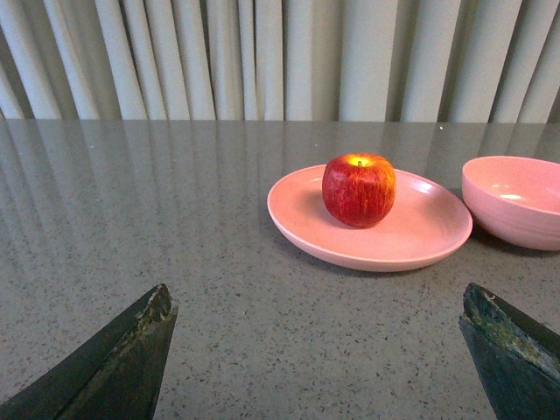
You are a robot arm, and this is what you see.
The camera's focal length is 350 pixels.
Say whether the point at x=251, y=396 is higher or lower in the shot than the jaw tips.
Lower.
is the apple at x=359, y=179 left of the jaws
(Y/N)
N.
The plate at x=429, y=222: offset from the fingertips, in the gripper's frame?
5.6 in right, 4.5 in down, 8.8 in forward.
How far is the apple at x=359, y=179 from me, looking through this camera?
12.2 in.
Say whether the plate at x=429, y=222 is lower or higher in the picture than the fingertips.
Higher.
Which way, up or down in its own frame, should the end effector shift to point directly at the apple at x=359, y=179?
Down.
